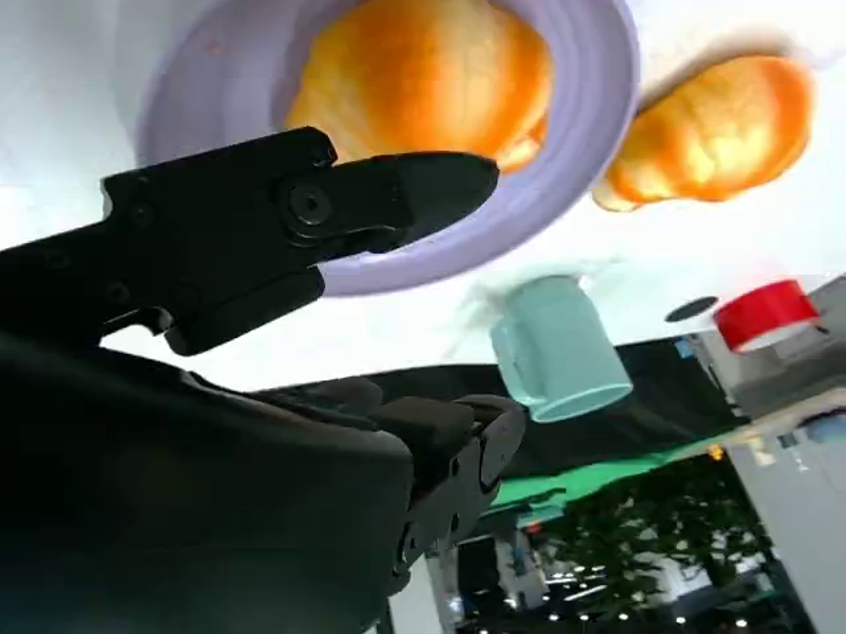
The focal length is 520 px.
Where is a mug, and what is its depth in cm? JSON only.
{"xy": [562, 369], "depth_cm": 36.3}
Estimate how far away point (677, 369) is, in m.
0.95
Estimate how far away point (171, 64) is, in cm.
16.5
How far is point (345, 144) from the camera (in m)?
0.17
